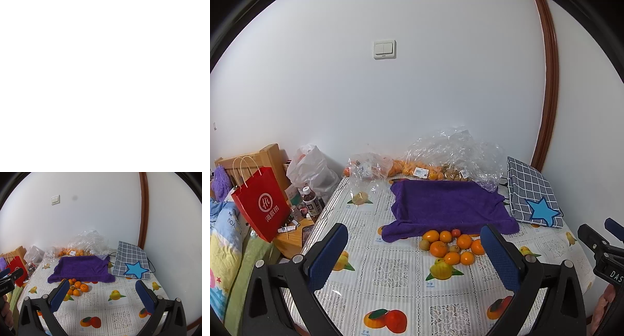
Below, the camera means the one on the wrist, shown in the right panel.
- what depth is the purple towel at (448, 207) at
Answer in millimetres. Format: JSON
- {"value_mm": 495}
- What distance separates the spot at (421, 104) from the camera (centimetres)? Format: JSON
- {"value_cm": 61}
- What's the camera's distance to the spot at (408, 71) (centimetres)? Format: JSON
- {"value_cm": 53}
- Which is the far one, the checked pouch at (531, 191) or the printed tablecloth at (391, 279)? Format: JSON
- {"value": "checked pouch"}
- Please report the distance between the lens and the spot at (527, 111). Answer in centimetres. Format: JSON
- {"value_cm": 59}
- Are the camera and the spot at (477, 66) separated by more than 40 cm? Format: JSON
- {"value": true}
